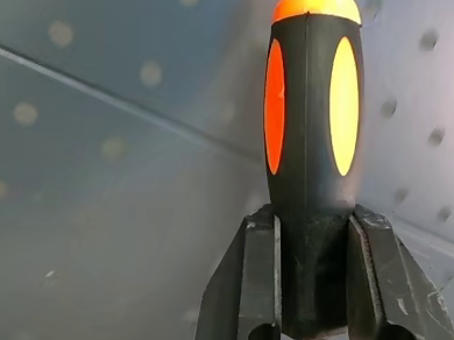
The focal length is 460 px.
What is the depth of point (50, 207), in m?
0.139
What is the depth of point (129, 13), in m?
0.124
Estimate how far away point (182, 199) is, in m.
0.150
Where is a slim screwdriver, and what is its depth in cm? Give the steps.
Pixel: (312, 148)
Endpoints: (265, 161), (356, 161)
Size in pixels = 356 - 265 = 91 px
Actual size ≈ 2.2 cm
Distance from the camera = focal length * actual size / size in pixels = 460 * 2.2 / 91 = 11.1 cm
